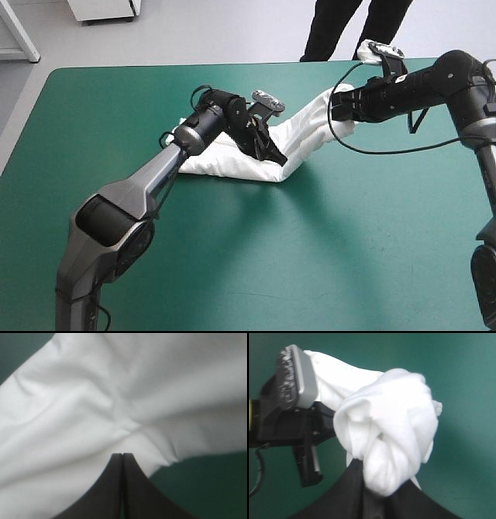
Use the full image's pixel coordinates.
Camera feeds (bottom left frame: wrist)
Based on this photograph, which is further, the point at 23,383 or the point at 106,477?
the point at 23,383

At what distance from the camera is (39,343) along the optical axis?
0.618 feet

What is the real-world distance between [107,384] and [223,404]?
0.121 m

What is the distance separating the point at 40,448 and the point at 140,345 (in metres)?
0.142

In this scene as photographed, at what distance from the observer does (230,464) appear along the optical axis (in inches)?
7.94

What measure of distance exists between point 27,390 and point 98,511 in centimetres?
16.3

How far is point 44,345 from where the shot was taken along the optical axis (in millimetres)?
189

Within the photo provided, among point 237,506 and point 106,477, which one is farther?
point 237,506

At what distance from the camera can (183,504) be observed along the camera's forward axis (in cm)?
19.5

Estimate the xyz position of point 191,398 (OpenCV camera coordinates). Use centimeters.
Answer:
(7.0, -1.8, 19.5)

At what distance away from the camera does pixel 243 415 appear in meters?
0.201

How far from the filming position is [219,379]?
196 mm

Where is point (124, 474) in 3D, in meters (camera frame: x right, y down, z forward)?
(0.001, 0.029, 0.095)

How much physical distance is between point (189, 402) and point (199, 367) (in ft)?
0.126

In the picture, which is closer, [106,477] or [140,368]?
[106,477]

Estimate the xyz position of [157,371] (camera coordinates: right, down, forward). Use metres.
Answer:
(0.037, -0.046, 0.197)

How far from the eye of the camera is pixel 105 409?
19.2 centimetres

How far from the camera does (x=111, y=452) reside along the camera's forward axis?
191 millimetres

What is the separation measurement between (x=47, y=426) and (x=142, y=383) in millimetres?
102

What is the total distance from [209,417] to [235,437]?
35 millimetres

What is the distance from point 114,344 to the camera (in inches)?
7.67
